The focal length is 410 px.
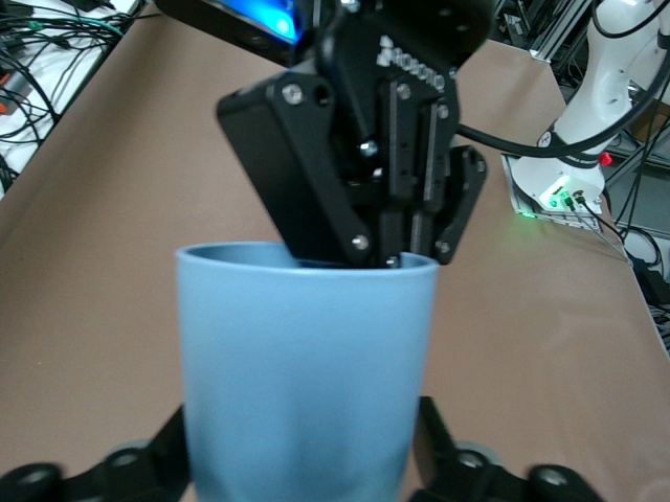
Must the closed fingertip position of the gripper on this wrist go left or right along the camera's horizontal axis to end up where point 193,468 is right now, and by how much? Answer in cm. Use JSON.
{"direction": "left", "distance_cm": 3.2}

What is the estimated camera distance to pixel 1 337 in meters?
0.53

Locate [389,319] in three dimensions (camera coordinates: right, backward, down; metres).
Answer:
(0.013, -0.101, 0.016)

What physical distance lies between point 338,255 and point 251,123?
0.166ft

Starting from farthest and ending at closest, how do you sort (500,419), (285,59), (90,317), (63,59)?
1. (63,59)
2. (500,419)
3. (90,317)
4. (285,59)

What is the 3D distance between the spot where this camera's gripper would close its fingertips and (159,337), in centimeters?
48.4

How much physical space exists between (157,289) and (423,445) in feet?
1.88

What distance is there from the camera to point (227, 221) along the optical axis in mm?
715

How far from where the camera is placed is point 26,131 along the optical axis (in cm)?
70.9

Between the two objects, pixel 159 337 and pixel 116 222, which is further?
pixel 116 222

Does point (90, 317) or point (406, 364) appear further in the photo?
point (90, 317)

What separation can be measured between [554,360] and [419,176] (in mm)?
691

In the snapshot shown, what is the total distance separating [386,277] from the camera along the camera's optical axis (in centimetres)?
9.9

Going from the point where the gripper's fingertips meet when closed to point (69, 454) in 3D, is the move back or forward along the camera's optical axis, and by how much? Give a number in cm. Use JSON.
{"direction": "forward", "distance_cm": 31.4}

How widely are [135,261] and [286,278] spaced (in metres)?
0.62

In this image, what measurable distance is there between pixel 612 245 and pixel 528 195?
0.724 feet

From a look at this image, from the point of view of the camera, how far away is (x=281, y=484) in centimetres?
10.3

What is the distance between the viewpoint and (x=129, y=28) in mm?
952

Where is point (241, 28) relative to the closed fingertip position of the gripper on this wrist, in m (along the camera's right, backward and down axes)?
(-0.033, -0.017, -0.164)

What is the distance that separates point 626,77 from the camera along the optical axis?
755 mm

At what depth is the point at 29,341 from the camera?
0.54 m

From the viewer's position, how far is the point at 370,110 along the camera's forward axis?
0.14 meters

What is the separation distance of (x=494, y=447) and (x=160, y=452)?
60.4 centimetres

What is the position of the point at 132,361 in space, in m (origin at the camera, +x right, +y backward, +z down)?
(-0.282, -0.552, 0.145)

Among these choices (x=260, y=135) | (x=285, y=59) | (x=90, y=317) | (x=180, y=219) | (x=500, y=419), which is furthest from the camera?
(x=180, y=219)

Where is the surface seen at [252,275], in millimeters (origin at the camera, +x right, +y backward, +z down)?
(-20, -93, 5)

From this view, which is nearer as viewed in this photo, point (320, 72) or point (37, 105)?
point (320, 72)
